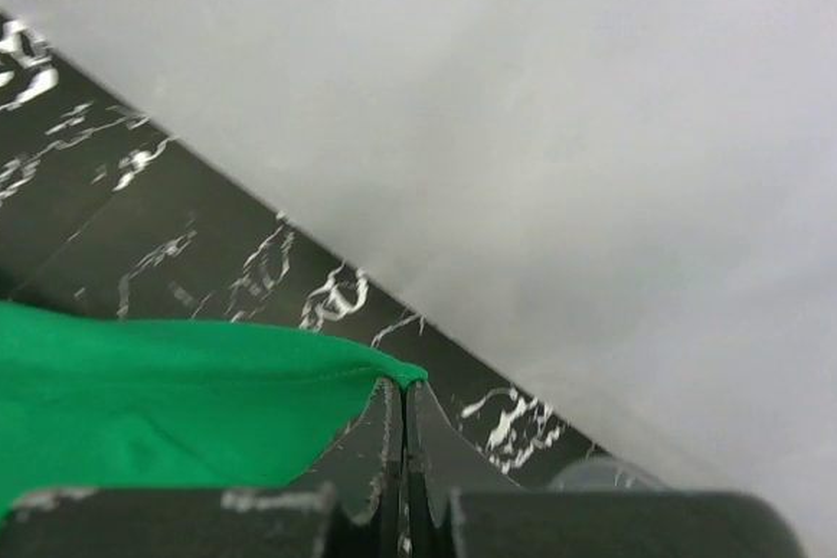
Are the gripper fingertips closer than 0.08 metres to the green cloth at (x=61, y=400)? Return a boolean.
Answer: False
